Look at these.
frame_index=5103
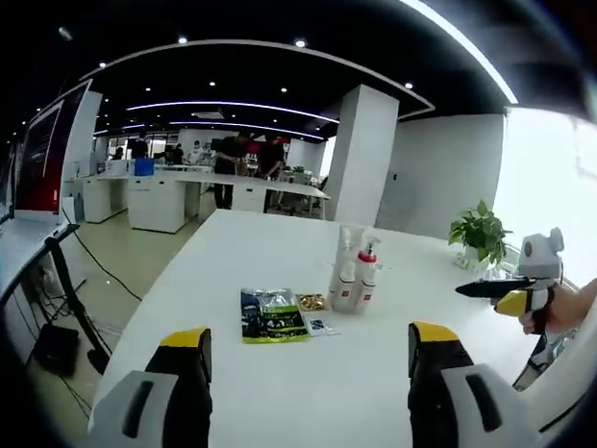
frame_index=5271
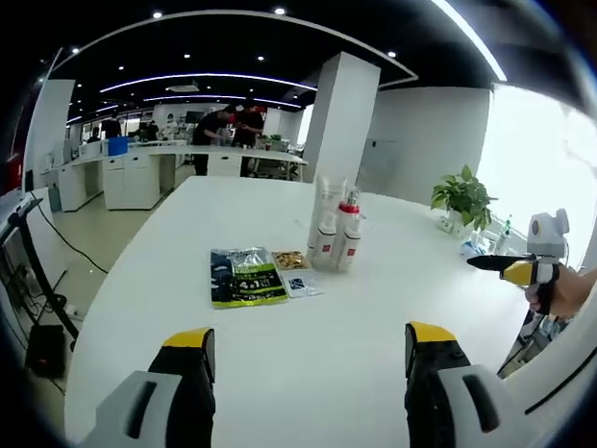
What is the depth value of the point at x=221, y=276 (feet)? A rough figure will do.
The depth is 1 ft.
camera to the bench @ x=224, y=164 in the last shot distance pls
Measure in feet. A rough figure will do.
Looks like 7 ft.
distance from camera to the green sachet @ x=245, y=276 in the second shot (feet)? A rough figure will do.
I'd say 1 ft.
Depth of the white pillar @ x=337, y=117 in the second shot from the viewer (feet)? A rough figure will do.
About 8 ft.
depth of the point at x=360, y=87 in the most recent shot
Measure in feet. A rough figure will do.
The point at x=360, y=87 in the most recent shot sits about 8 ft away.
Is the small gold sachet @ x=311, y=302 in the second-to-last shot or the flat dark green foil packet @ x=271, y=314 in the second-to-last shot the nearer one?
The closer one is the flat dark green foil packet.
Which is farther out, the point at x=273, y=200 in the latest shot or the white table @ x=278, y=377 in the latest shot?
The point at x=273, y=200 in the latest shot, by depth.
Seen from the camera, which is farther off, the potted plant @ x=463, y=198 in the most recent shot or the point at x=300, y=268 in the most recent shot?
Looks like the potted plant @ x=463, y=198 in the most recent shot.
